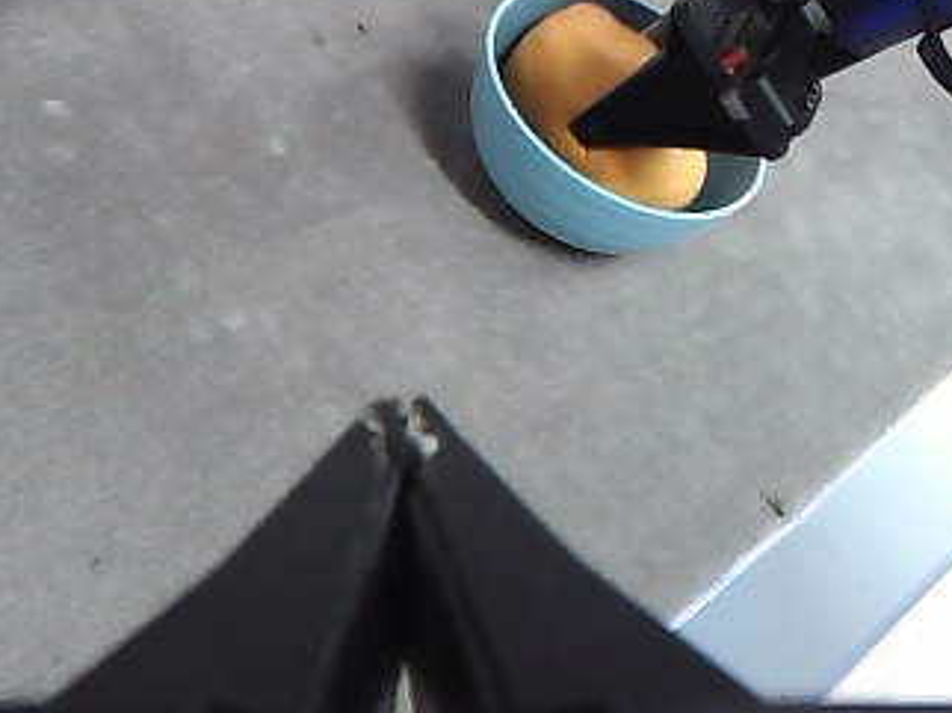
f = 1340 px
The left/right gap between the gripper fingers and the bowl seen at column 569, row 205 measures six centimetres to the right.
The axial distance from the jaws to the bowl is thirty-five centimetres.
